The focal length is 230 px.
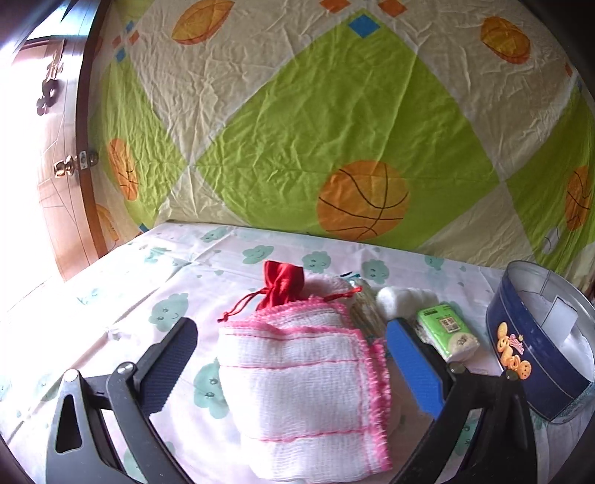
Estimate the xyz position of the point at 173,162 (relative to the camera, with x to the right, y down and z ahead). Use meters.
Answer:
(-0.236, -0.184, 0.387)

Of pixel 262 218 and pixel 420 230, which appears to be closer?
pixel 420 230

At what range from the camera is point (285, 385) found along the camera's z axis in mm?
114

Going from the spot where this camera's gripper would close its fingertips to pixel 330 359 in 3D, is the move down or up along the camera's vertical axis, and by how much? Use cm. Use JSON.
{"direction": "down", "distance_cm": 3.0}

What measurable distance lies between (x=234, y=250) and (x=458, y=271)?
392 millimetres

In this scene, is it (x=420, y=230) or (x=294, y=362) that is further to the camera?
(x=420, y=230)

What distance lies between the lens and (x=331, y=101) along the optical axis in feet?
0.879

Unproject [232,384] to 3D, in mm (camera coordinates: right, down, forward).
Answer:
(-35, 79, 120)

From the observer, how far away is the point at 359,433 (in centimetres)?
8.7

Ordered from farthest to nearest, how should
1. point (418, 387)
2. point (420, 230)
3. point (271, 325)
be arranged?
1. point (420, 230)
2. point (271, 325)
3. point (418, 387)

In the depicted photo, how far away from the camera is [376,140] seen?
279 millimetres

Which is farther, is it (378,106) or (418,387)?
(378,106)

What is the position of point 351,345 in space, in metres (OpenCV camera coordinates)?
(0.040, 0.060, 0.139)

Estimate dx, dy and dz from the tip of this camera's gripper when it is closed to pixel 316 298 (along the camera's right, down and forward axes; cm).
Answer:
(2.1, 0.1, 5.2)

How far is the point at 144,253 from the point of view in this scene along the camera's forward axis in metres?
0.355

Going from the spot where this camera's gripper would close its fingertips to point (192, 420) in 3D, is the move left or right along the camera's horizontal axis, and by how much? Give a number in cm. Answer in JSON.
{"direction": "left", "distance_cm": 7.4}

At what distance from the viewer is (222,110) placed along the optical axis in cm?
31.4

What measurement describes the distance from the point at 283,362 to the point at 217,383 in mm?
79

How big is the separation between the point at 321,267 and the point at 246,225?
184 millimetres

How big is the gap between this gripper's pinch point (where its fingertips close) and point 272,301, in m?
0.054

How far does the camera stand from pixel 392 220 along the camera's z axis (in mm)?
346

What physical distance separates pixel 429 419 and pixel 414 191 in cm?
30.2

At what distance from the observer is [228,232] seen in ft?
1.436

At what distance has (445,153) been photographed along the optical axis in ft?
0.833

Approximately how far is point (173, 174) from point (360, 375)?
465 millimetres

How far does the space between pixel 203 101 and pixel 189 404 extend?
429 mm

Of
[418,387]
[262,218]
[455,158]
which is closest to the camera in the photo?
[418,387]
